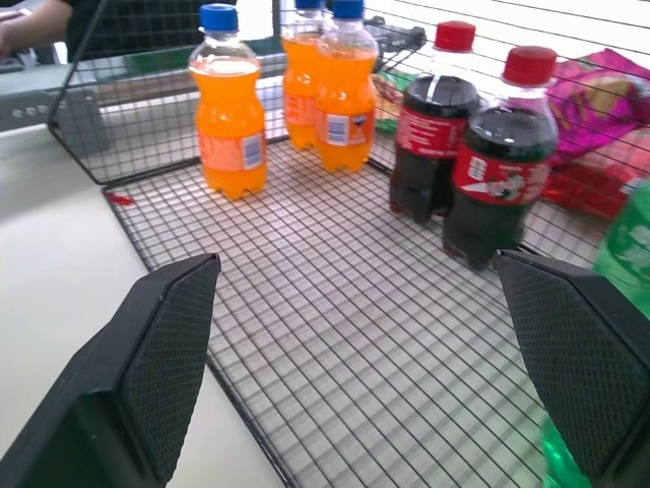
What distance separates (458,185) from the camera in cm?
28.8

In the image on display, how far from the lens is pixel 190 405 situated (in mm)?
77

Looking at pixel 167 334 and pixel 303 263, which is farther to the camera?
pixel 303 263

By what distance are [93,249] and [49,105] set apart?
18.6 centimetres

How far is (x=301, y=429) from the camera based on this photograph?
215 mm

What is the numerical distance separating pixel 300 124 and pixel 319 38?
0.298 feet

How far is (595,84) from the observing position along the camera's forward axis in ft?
1.27

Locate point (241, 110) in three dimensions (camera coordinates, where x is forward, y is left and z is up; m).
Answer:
(0.341, 0.069, 0.113)

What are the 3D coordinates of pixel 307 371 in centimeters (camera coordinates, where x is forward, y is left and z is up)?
(24.4, 0.9, -7.8)

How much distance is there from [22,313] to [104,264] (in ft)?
0.20

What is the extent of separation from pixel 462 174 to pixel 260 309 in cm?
17.0

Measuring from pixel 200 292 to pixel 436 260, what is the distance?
271mm

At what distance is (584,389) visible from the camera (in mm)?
70

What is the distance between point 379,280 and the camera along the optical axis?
1.020 feet

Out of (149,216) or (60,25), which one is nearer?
(149,216)

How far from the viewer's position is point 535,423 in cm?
22.5

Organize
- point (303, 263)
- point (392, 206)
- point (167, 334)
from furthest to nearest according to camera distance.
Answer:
point (392, 206) → point (303, 263) → point (167, 334)

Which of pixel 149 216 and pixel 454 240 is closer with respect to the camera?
pixel 454 240

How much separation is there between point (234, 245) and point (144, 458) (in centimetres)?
28.0

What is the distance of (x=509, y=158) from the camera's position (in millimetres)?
257

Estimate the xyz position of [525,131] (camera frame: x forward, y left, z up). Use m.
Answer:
(0.253, -0.129, 0.070)

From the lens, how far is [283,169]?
1.454ft

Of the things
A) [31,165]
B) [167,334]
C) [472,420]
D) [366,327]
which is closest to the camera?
[167,334]
